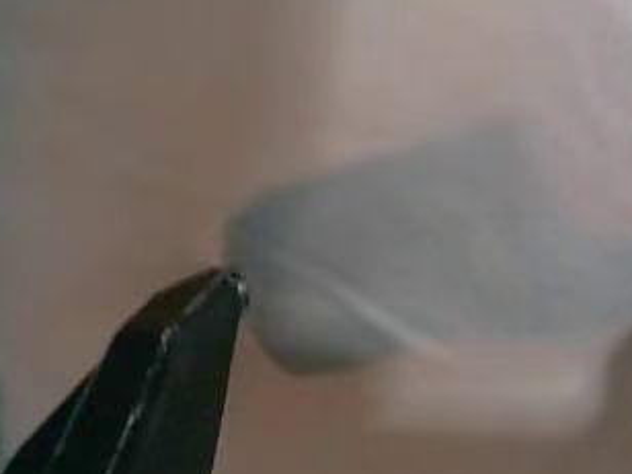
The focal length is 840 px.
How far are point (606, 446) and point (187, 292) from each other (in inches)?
2.39

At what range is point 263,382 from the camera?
4.52 inches

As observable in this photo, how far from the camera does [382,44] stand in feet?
0.33

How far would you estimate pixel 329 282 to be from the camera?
11.1cm

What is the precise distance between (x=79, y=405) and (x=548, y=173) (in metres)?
0.06

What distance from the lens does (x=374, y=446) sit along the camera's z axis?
119 mm

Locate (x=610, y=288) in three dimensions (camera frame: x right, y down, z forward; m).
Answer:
(0.038, 0.007, 0.105)

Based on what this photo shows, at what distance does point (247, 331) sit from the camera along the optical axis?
0.11 metres

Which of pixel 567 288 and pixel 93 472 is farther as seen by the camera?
pixel 567 288

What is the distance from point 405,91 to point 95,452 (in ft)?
0.17

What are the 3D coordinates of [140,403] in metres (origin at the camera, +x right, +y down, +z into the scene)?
(-0.016, 0.016, 0.083)

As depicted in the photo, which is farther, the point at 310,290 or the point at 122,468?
the point at 310,290

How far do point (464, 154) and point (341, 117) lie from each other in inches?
0.62

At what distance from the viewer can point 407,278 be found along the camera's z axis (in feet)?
0.36

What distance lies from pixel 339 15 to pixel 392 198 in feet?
0.08

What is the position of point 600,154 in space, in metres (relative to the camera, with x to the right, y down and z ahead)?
(0.034, -0.010, 0.097)

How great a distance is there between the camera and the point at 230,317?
10.8cm

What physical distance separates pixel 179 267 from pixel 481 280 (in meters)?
0.04

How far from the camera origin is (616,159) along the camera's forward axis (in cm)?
9.7

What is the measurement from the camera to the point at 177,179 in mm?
111
